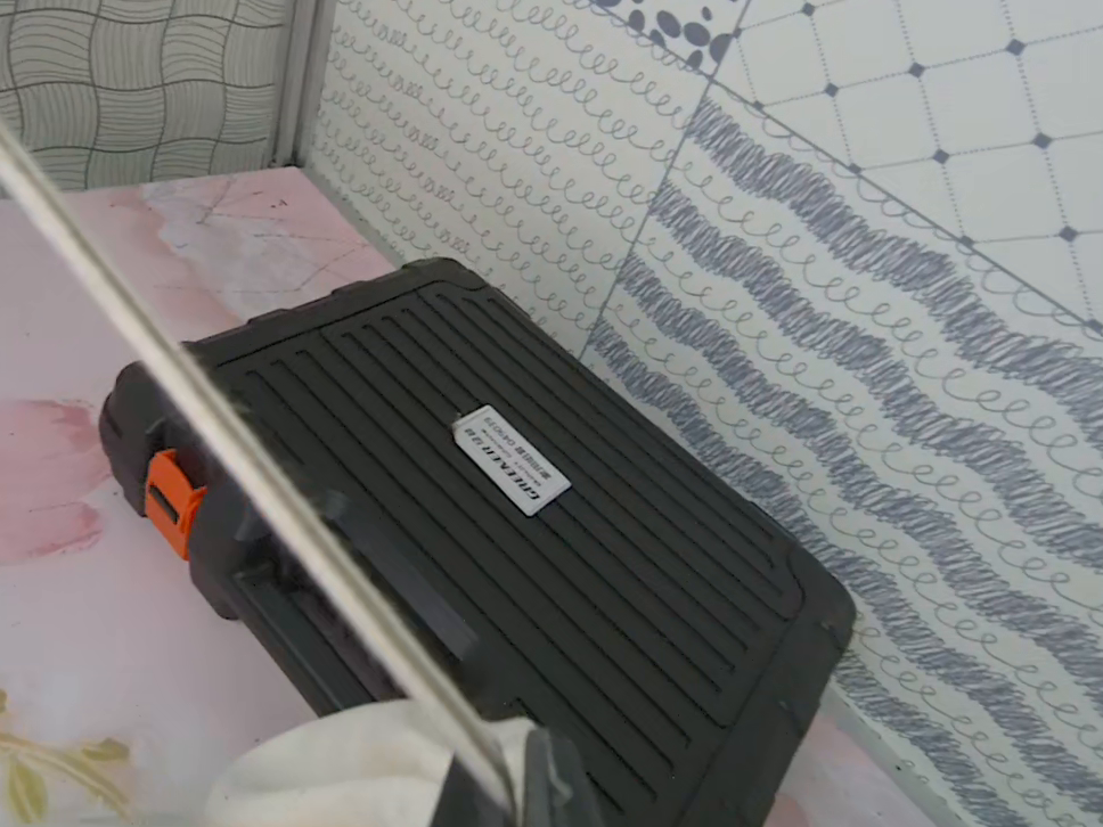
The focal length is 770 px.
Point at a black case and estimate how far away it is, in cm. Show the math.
Pixel: (635, 617)
Edge pixels: (368, 281), (774, 793)
Apparent size = sqrt((774 - 368)**2 + (793 - 281)**2) = 653 px
Actual size ~ 35.8 cm
Distance = focal length * actual size / apparent size = 770 * 35.8 / 653 = 42.2 cm
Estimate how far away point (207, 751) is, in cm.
35.3
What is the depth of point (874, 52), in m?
0.415
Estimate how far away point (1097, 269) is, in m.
0.370
